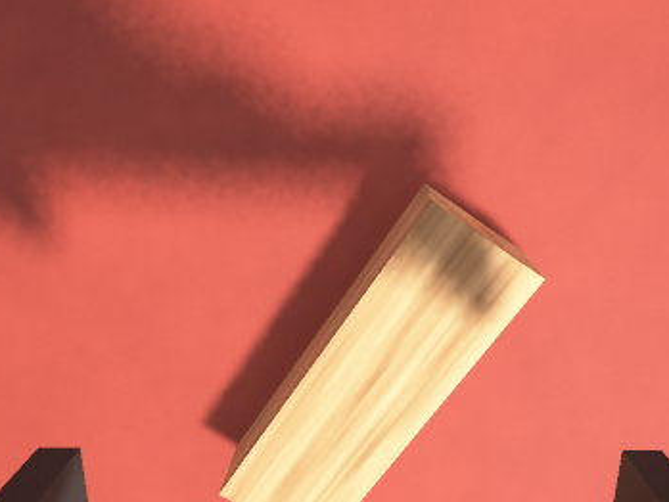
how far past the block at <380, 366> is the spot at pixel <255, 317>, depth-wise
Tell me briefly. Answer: Around 1.0 inches deeper.
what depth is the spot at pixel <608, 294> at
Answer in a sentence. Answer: I'd say 7.5 inches.
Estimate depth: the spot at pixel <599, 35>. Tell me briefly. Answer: Close to 6.6 inches.
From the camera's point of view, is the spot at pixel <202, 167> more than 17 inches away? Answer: no
